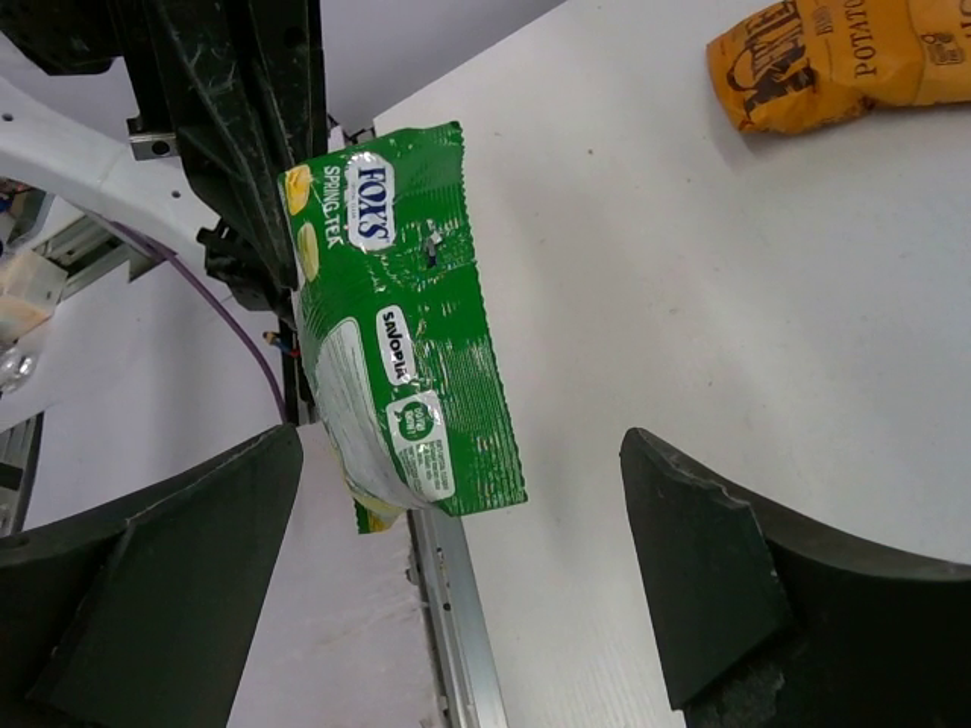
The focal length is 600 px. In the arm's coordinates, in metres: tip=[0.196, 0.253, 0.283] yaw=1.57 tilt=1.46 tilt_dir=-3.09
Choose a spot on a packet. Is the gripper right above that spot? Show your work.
Packet: at (396, 345)
Where the gripper would land: (460, 439)
Gap right in the picture ~ -0.012 m
Gap up in the picture ~ 0.023 m
Picture right, in the arm's axes = (cos(yaw), sin(yaw)) = (cos(1.57), sin(1.57)) = (0.001, 1.000)
Picture up, in the arm's axes = (-sin(yaw), cos(yaw)) = (-1.000, 0.001)
Move = gap right * picture right + gap up * picture up = -0.012 * (0.001, 1.000) + 0.023 * (-1.000, 0.001) = (-0.023, -0.012) m
New position = tip + move = (0.196, 0.253) + (-0.023, -0.012) = (0.173, 0.241) m
Distance to move = sqrt((-0.023)**2 + (-0.012)**2) = 0.026 m
Lined up (within 0.02 m)? 0.026 >= 0.02, so no
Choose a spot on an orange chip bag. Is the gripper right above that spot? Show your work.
Orange chip bag: at (807, 64)
Where the gripper would land: (460, 439)
Gap right in the picture ~ 0.172 m
Gap up in the picture ~ 0.343 m
Picture right, in the arm's axes = (cos(yaw), sin(yaw)) = (cos(1.57), sin(1.57)) = (0.001, 1.000)
Picture up, in the arm's axes = (-sin(yaw), cos(yaw)) = (-1.000, 0.001)
Move = gap right * picture right + gap up * picture up = 0.172 * (0.001, 1.000) + 0.343 * (-1.000, 0.001) = (-0.343, 0.172) m
New position = tip + move = (0.196, 0.253) + (-0.343, 0.172) = (-0.147, 0.425) m
Distance to move = sqrt((-0.343)**2 + 0.172**2) = 0.384 m
Lined up (within 0.02 m)? 0.384 >= 0.02, so no
